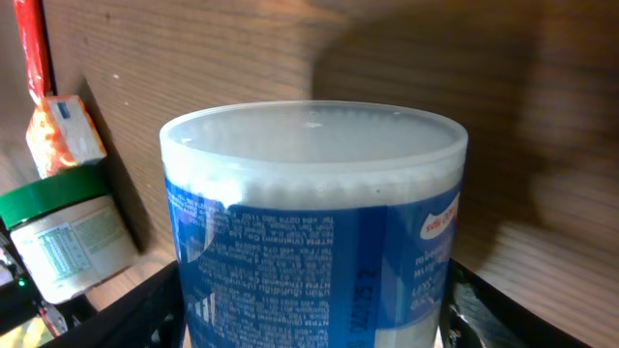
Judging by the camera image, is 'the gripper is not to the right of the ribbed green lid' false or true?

False

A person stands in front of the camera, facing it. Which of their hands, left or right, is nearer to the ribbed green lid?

Right

